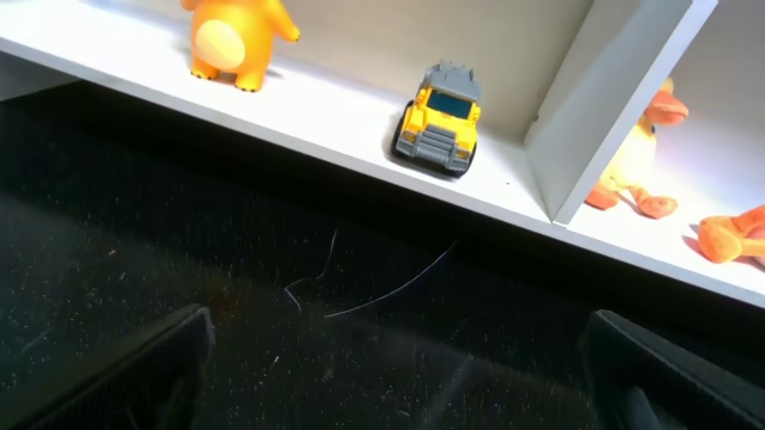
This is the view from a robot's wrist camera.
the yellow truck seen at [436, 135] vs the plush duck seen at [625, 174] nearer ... The yellow truck
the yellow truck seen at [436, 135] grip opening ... 5 centimeters
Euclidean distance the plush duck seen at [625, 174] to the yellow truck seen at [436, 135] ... 20 centimeters
